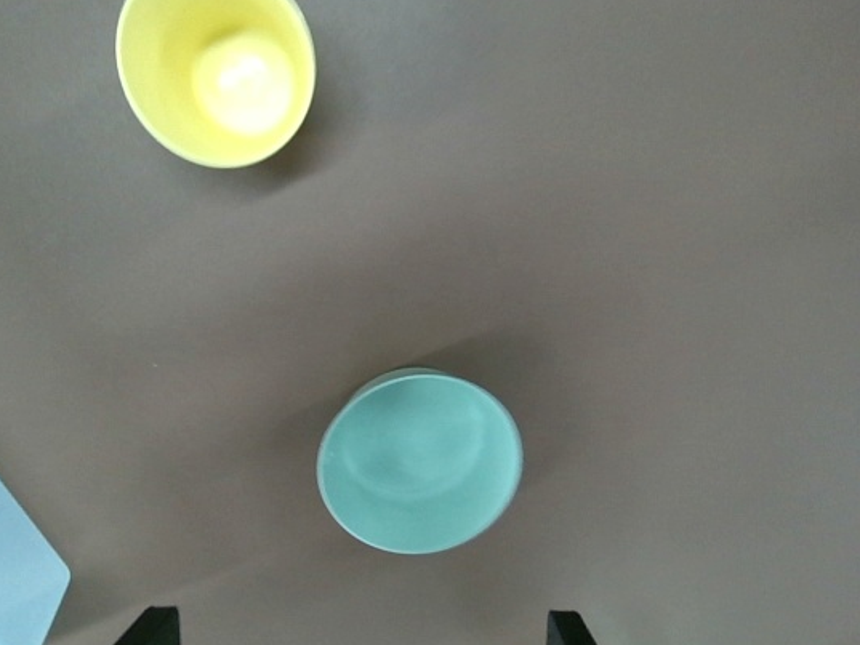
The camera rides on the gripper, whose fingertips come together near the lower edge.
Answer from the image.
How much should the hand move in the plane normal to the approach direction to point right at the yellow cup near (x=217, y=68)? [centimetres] In the gripper frame, pointing the fingers straight at the yellow cup near (x=217, y=68) calls for a shift of 9 centimetres left and 21 centimetres up.
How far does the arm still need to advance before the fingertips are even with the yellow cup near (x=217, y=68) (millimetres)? About 167 millimetres, forward only.
